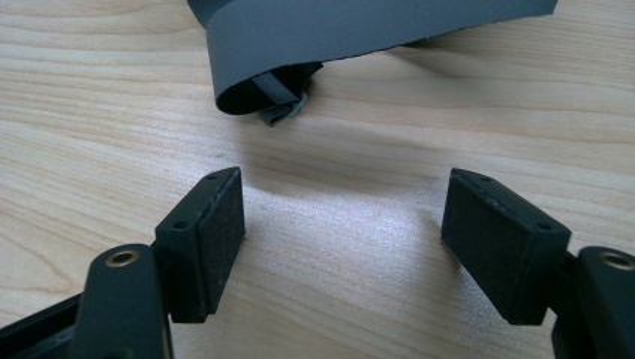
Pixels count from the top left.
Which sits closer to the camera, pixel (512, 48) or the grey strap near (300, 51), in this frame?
Should be the grey strap near (300, 51).
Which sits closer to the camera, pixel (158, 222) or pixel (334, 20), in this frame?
Should be pixel (334, 20).
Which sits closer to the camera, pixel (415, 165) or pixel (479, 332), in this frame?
Should be pixel (479, 332).
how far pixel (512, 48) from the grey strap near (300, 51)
Looks like 114 mm.
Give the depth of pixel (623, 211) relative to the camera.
Looks like 110 mm.
